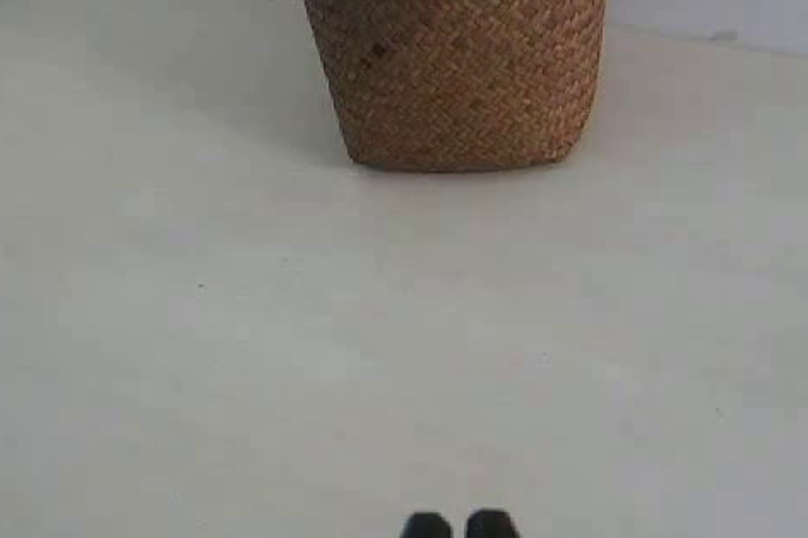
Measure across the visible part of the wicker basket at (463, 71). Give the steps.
Real span ≈ 18.1 cm
Edges: (326, 70), (596, 70)
Span in the image = 596 - 326 = 270 px
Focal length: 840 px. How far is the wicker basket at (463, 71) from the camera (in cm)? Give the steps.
Depth = focal length * real span / span in the image = 840 * 18.1 / 270 = 56.3 cm
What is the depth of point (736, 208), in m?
0.552
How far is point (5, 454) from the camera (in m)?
0.471
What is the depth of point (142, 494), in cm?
44.5
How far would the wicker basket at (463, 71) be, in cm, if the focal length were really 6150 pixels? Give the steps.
Depth = focal length * real span / span in the image = 6150 * 18.1 / 270 = 412.3 cm
